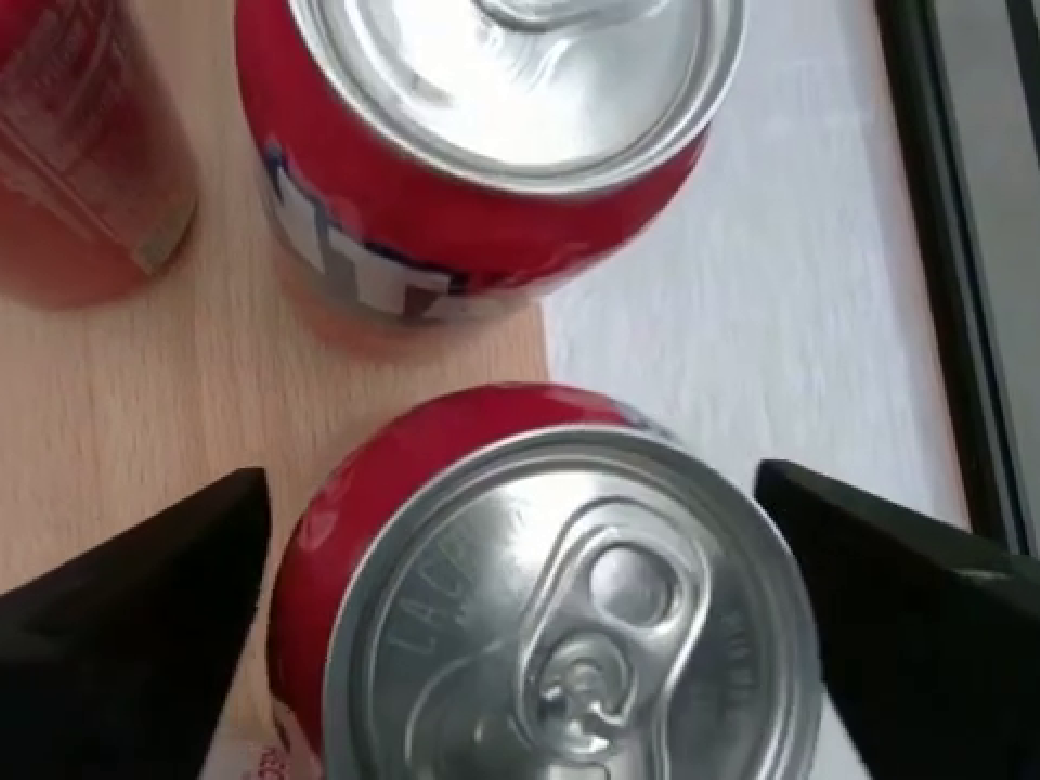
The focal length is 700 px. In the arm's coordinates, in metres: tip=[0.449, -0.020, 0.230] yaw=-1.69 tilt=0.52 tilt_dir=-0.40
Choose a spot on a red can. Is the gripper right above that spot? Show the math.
Red can: pixel (566, 618)
Going straight down, the gripper lands at: (510, 510)
Error right in the image ≈ -0.004 m
Error up in the image ≈ -0.009 m
Image right, in the arm's axes = (cos(yaw), sin(yaw)) = (cos(-1.69), sin(-1.69)) = (-0.119, -0.993)
Image up, in the arm's axes = (-sin(yaw), cos(yaw)) = (0.993, -0.119)
Move = error right × image right + error up × image up = -0.004 × (-0.119, -0.993) + (-0.009) × (0.993, -0.119) = (-0.008, 0.005) m
Goal = tip + move = (0.449, -0.020) + (-0.008, 0.005) = (0.441, -0.015) m
Distance to move = √((-0.008)² + 0.005²) = 0.009 m
Lined up (within 0.02 m)? 0.009 < 0.02, so yes
